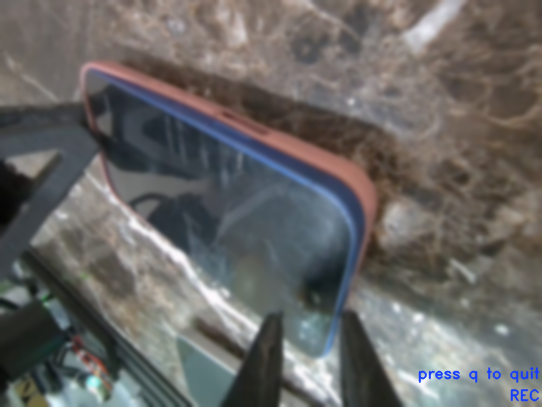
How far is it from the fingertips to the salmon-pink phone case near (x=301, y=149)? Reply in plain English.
The salmon-pink phone case near (x=301, y=149) sits 55 millimetres from the gripper's fingertips.
